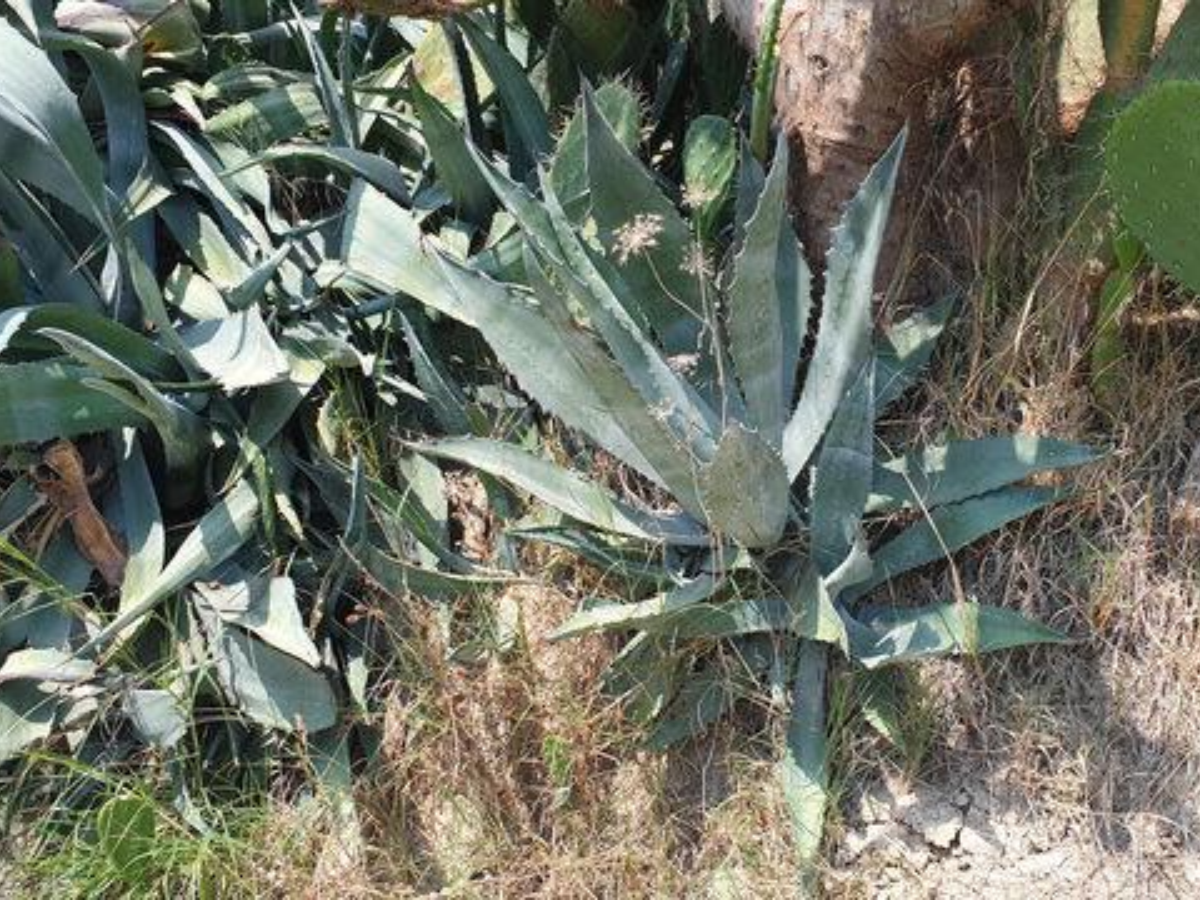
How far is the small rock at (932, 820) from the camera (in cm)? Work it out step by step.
Edge pixels: (903, 821), (963, 821)
Physical size ≈ 8.2 cm
Size in the image = 963 - 903 = 60 px
Focal length ≈ 1680 px
Distance = focal length · physical size / size in the image = 1680 · 8.2 / 60 = 229.6 cm
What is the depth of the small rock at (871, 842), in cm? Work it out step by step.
Edge pixels: (842, 839), (908, 836)
Physical size ≈ 9.0 cm
Size in the image = √((908 - 842)² + (839 - 836)²) = 66 px
Distance = focal length · physical size / size in the image = 1680 · 9.0 / 66 = 229.1 cm
